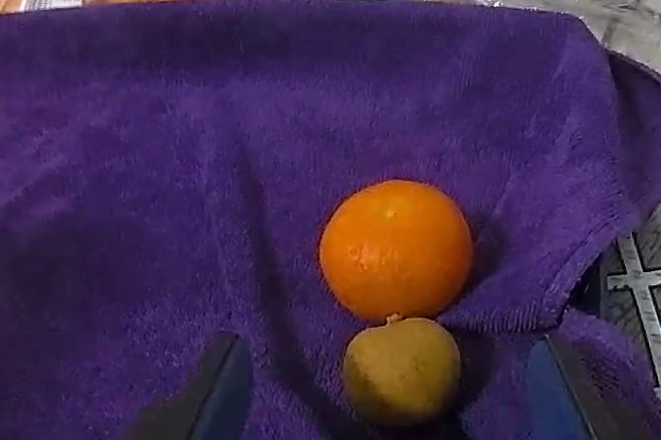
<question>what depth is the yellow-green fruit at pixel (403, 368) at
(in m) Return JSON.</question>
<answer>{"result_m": 0.136}</answer>
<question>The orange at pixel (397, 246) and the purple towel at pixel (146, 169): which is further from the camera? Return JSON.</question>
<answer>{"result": "purple towel"}</answer>
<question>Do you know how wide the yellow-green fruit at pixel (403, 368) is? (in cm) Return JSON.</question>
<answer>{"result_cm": 2.7}</answer>
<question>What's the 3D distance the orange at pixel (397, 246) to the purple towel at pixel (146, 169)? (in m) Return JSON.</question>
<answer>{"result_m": 0.117}</answer>
